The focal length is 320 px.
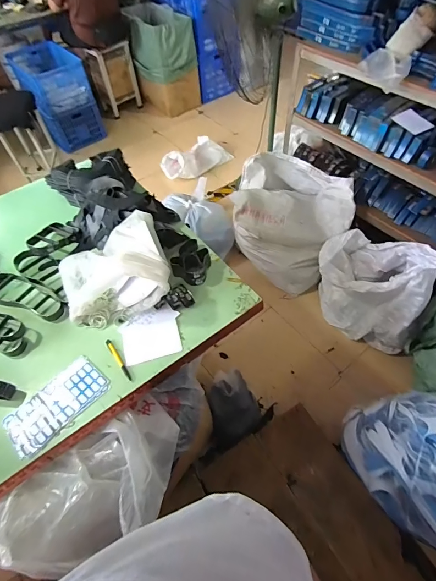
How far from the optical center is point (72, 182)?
1.145 m

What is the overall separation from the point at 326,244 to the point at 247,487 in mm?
1069

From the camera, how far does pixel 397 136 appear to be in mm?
1273

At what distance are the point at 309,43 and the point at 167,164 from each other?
4.227 ft

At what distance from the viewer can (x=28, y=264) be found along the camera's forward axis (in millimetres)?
1055

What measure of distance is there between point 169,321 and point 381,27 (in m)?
1.347

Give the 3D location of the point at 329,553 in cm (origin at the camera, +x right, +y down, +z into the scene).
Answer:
(37.2, 87.2, 107.3)

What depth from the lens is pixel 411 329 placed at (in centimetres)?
145.6

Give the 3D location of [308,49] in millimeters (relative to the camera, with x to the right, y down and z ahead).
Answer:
(381, -1005, 1337)

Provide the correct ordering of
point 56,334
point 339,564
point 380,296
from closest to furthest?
point 56,334
point 339,564
point 380,296

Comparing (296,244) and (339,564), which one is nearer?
(339,564)

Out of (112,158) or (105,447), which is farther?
(112,158)

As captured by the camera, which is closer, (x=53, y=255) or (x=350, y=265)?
(x=53, y=255)

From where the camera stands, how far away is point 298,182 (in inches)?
67.25

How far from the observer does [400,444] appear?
1041 mm

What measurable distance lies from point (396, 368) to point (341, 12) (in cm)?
154.0

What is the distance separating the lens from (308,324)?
5.719 ft

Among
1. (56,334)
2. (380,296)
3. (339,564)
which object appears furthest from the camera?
(380,296)

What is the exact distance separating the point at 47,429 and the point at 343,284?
127.1cm

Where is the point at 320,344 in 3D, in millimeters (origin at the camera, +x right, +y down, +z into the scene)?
(530, 278, 1661)

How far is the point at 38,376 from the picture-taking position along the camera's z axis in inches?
33.70

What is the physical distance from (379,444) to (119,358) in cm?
93.9

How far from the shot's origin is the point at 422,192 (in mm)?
1421
